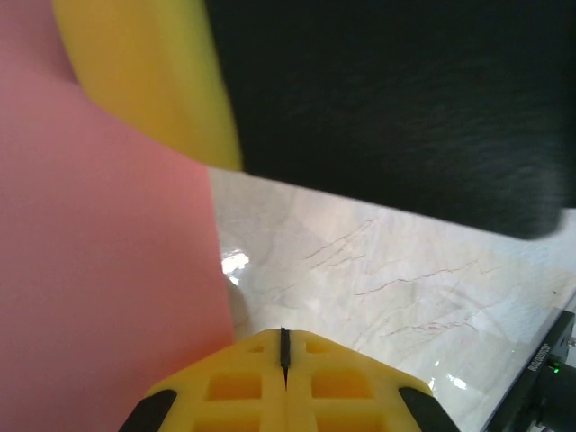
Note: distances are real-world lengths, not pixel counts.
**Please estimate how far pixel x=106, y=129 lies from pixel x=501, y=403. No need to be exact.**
362 millimeters

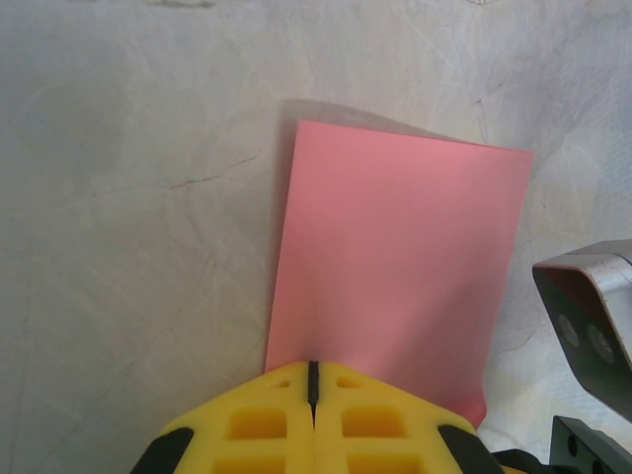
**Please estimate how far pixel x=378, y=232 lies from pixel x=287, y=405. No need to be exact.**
46 millimeters

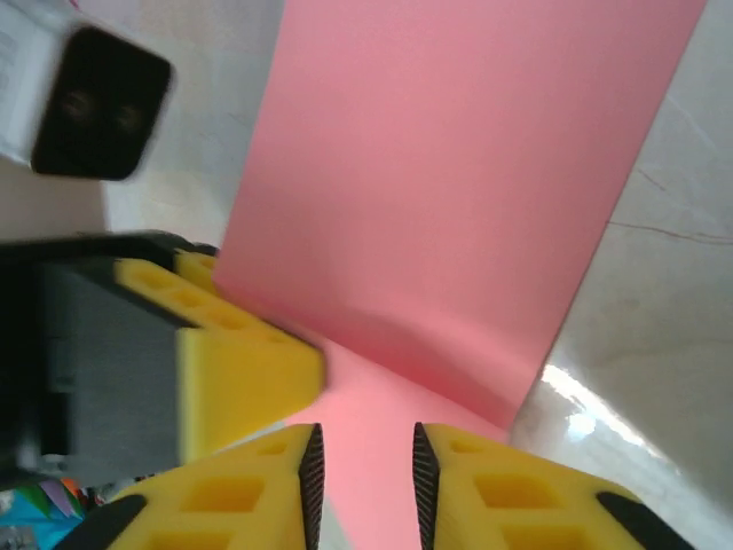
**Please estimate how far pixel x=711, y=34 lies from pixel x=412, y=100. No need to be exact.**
71 millimeters

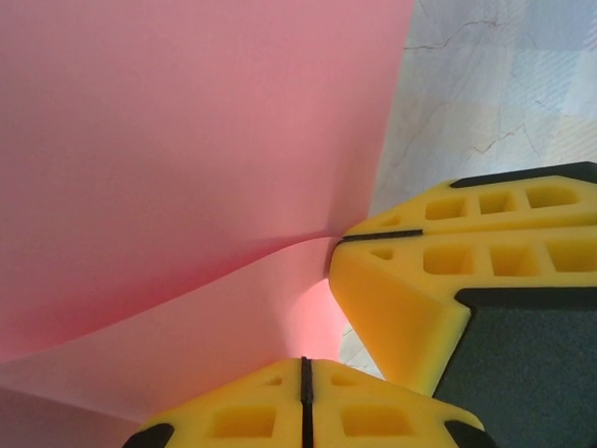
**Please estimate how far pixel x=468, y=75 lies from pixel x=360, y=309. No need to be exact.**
94 millimeters

